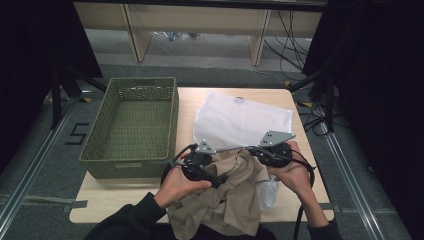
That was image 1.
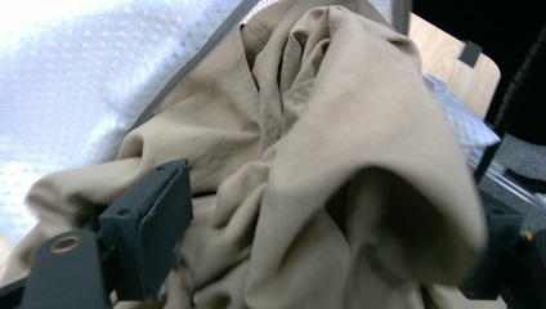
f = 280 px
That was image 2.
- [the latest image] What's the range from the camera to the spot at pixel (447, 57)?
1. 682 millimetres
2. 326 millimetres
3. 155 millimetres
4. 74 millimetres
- 2
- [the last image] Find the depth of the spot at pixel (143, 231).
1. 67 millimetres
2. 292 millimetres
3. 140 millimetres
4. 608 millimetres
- 1
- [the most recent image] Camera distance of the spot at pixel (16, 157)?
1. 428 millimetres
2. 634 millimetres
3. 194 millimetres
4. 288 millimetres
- 3
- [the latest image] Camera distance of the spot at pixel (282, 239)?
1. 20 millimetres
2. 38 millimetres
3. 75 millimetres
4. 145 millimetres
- 3
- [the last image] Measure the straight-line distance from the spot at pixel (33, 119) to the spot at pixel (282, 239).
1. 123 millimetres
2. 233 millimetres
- 2
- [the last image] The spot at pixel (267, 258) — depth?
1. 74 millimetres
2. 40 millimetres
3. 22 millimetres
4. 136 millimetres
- 1
